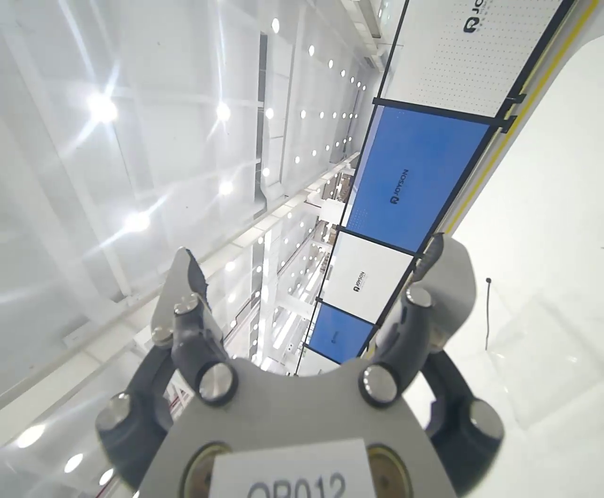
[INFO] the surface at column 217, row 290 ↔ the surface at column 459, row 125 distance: 5.73 metres
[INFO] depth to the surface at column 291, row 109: 5.18 metres
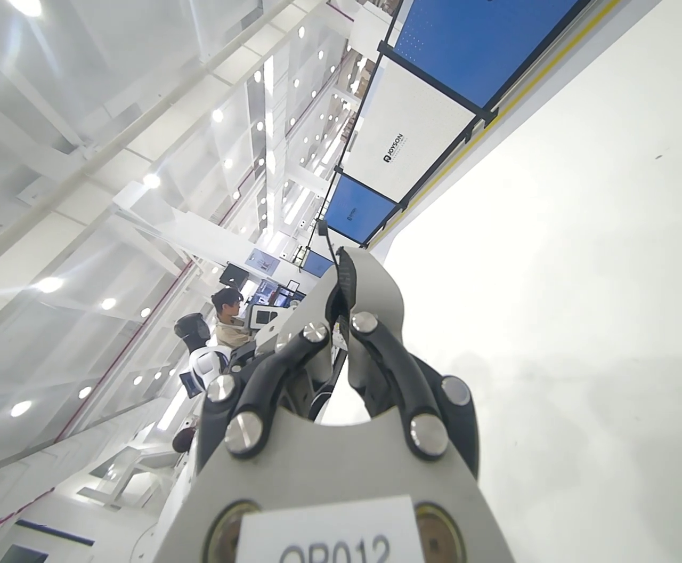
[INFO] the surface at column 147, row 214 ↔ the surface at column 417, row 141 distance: 4.13 metres
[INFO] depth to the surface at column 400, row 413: 0.06 metres
